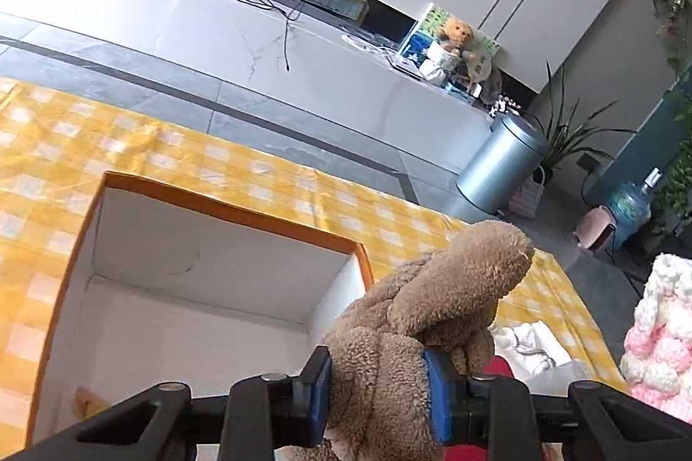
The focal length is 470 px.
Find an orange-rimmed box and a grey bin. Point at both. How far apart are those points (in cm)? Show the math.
Orange-rimmed box: at (184, 286), depth ≈ 37.2 cm
Grey bin: at (516, 147), depth ≈ 185.8 cm
Difference in the image plane ≈ 83.4 cm
Depth difference = 185.8 − 37.2 = 148.6 cm
Straight-line distance = √(difference in the image plane² + depth difference²) = √(83.4² + 148.6²) = 170.4 cm
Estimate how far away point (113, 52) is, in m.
1.384
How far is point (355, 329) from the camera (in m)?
0.134
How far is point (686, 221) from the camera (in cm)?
265.6
